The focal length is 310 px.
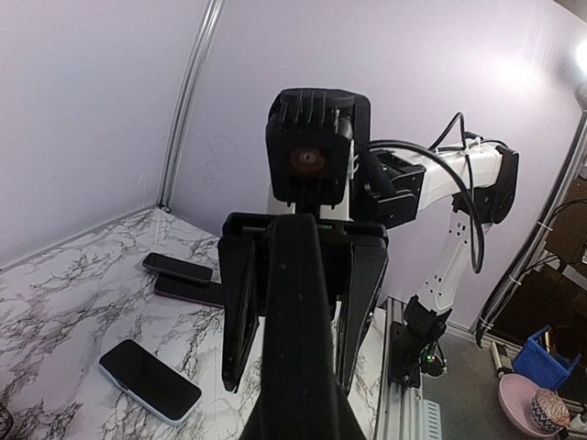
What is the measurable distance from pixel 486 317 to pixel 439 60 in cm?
68.1

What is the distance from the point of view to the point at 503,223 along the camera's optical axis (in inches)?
26.31

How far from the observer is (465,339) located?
2.347 ft

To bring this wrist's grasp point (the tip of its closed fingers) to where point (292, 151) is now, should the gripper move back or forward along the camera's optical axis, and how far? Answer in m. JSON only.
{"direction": "forward", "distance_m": 0.054}

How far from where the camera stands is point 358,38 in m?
0.643

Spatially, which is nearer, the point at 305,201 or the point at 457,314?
the point at 305,201

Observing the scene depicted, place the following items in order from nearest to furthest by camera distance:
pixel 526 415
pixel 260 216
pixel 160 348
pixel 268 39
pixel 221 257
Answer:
pixel 221 257 < pixel 260 216 < pixel 160 348 < pixel 526 415 < pixel 268 39

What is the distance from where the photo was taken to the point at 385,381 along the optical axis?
513 millimetres

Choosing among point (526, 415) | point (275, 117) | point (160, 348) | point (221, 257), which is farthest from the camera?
point (526, 415)

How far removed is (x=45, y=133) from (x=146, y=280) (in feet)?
1.170

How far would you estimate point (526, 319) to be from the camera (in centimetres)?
68.8

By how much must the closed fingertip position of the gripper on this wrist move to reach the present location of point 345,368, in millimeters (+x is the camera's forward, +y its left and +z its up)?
(38, -20, -12)

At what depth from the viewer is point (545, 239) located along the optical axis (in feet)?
2.018

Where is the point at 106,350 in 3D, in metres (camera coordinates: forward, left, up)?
(0.379, 0.290, -0.187)

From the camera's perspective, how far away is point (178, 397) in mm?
351

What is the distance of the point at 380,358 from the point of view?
56.8 centimetres

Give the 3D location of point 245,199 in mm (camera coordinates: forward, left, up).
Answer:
(846, 149, 74)

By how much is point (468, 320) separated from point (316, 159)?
32.64 inches

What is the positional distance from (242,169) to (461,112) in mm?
582

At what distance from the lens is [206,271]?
2.071ft

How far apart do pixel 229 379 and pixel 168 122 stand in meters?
0.823

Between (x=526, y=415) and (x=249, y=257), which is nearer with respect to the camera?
(x=249, y=257)

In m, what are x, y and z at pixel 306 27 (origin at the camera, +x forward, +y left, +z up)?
(0.667, -0.018, 0.499)

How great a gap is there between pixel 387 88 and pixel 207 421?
2.434 feet

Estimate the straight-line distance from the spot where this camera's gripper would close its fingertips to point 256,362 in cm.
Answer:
42.1

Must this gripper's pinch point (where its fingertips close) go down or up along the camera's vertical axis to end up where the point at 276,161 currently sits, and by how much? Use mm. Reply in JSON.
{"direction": "up", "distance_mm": 86}
